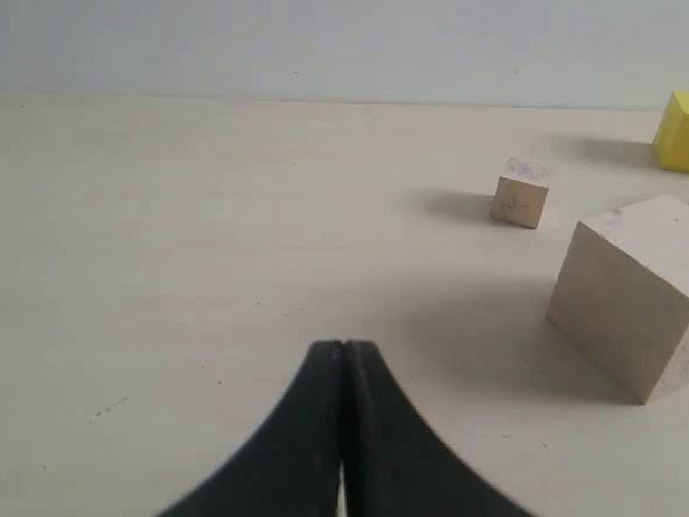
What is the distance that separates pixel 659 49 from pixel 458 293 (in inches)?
17.31

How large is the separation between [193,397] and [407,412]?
0.852 ft

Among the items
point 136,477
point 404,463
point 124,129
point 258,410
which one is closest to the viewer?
point 404,463

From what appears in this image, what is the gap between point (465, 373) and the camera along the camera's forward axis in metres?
0.35

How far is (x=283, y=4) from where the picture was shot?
1.937ft

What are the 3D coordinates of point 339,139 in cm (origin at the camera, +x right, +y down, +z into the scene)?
(-0.5, -12.3, 58.3)

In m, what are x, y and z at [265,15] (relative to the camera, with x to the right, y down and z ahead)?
(-0.084, -0.258, 0.597)

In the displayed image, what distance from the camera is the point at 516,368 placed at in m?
0.35

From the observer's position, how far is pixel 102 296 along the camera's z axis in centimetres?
38.6

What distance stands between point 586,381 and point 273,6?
1.545 ft

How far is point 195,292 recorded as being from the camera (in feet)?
1.29

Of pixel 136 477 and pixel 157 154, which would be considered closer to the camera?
pixel 136 477

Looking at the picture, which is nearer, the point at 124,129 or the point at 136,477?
the point at 136,477

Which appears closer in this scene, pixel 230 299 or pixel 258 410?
pixel 258 410

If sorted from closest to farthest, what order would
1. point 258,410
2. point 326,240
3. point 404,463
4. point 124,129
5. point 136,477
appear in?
point 404,463 < point 136,477 < point 258,410 < point 326,240 < point 124,129

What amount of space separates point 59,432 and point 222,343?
97 mm

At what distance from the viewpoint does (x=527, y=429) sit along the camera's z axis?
1.048 ft

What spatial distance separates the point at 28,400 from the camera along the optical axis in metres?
0.32

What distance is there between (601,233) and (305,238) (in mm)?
213

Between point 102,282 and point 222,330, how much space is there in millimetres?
99

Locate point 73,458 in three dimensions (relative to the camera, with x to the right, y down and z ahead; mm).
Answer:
(-136, 100, 294)

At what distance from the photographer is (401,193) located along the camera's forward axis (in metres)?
0.51

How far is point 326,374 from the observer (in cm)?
9.9
